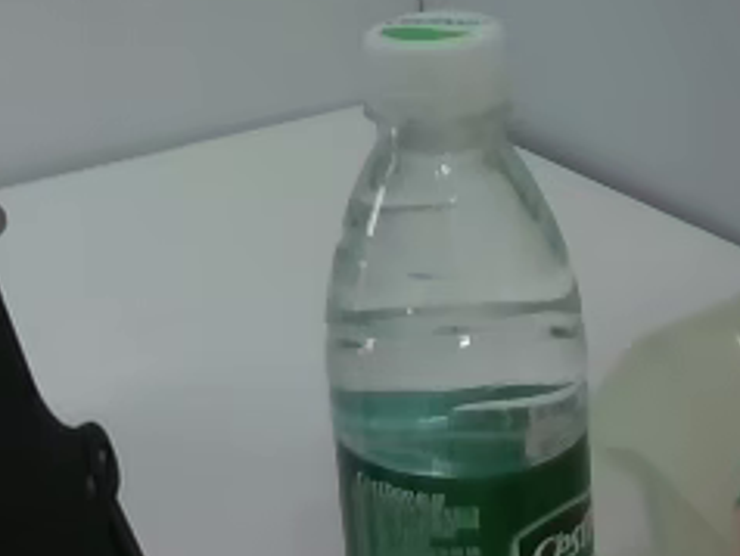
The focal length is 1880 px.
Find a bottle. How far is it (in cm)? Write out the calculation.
Pixel: (455, 315)
Endpoints: (332, 403), (587, 390)
Size in the image = √((587 - 332)² + (403 - 390)²) = 255 px
Real size ≈ 5.8 cm
Depth = focal length × real size / size in the image = 1880 × 5.8 / 255 = 42.8 cm
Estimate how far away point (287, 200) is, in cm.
84.7
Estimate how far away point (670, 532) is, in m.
0.459
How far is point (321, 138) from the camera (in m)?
0.933
